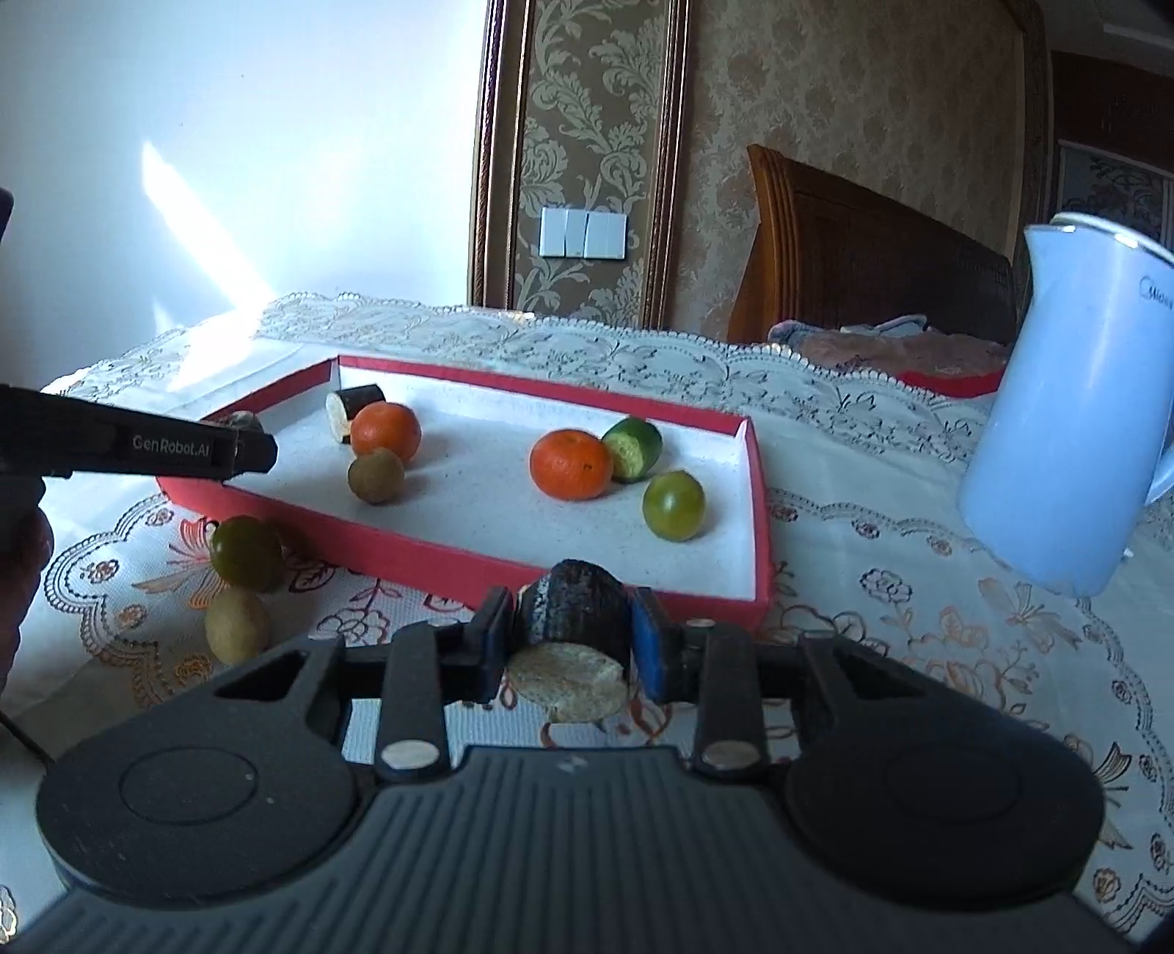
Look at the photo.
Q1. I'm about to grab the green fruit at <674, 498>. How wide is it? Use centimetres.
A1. 3.1 cm

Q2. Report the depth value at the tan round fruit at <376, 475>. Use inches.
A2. 10.6 in

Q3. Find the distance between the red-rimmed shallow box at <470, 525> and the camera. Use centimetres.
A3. 27.2 cm

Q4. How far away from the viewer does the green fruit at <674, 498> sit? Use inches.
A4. 10.2 in

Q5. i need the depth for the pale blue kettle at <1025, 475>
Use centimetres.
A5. 25.8 cm

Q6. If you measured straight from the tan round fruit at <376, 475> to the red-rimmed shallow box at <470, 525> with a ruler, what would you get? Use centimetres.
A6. 5.5 cm

